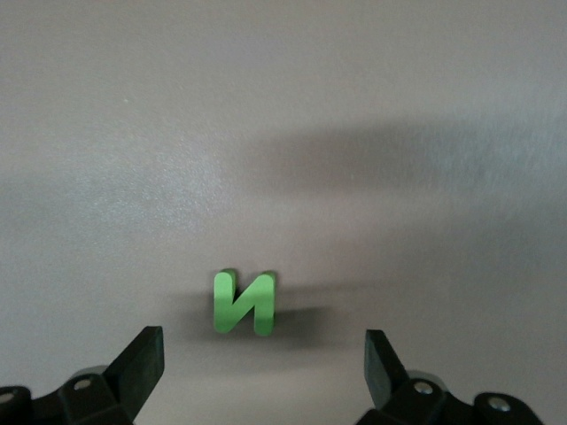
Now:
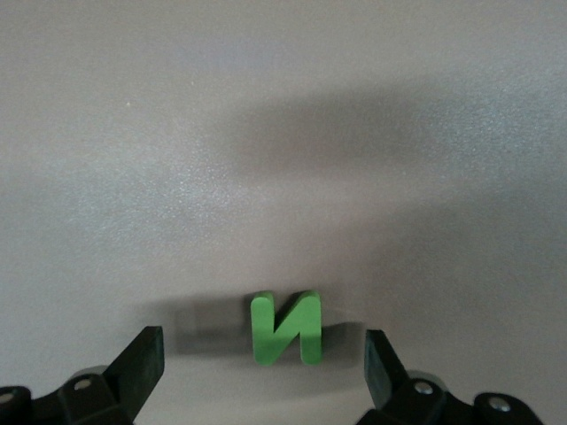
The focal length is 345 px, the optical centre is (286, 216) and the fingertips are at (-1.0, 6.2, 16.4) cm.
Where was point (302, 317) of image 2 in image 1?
[257, 292]
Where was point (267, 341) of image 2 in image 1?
[227, 310]
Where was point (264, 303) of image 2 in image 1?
[226, 277]
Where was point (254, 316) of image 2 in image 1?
[216, 288]
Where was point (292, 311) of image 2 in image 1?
[249, 286]
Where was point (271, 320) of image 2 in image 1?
[230, 292]
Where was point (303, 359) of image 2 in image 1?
[255, 329]
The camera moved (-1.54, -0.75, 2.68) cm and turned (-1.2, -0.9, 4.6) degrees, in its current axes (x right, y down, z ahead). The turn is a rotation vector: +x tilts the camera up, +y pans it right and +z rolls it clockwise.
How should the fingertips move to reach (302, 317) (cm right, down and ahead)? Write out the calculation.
Match in image 1: (257, 292)
Lens distortion: small
Without the rotation = (257, 292) rotated by (1.2, 0.9, -4.6) degrees = (268, 286)
Disparity in x = 268 − 302 = -34 px
Pixels from centre = 268 − 286 = -18 px
Depth = (focal length × move right − pixels from centre × move ahead) ÷ disparity = (345 × (-1.54) − (-18) × 2.68) ÷ (-34) = (-531.3 − (-48.24)) ÷ (-34) = -483.06 ÷ (-34) = 14.2 cm
Right of the camera = (x − centre x) × depth ÷ focal length = (302 − 286) × 14.2 ÷ 345 = 0.7 cm
Down from the camera = (y − centre y) × depth ÷ focal length = (317 − 216) × 14.2 ÷ 345 = 4.2 cm
Offset = (right, down, depth) − fingertips = (0.7, 4.2, 14.2) − (-1.0, 6.2, 16.4) = (1.7, -2.0, -2.2) cm
If I closed now, would that point be between the fingertips? no
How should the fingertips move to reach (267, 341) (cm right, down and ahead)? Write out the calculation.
Match in image 1: (227, 310)
Lens distortion: small
Without the rotation = (227, 310) rotated by (1.2, 0.9, -4.6) degrees = (240, 306)
Disparity in y = 306 − 341 = -35 px
Pixels from centre = 306 − 216 = 90 px
Depth = (focal length × move down − pixels from centre × move ahead) ÷ disparity = (345 × (-0.75) − 90 × 2.68) ÷ (-35) = (-258.75 − 241.2) ÷ (-35) = -499.95 ÷ (-35) = 14.3 cm
Right of the camera = (x − centre x) × depth ÷ focal length = (267 − 286) × 14.3 ÷ 345 = -0.8 cm
Down from the camera = (y − centre y) × depth ÷ focal length = (341 − 216) × 14.3 ÷ 345 = 5.2 cm
Offset = (right, down, depth) − fingertips = (-0.8, 5.2, 14.3) − (-1.0, 6.2, 16.4) = (0.2, -1.0, -2.1) cm
If I closed now, would that point be between the fingertips? maybe
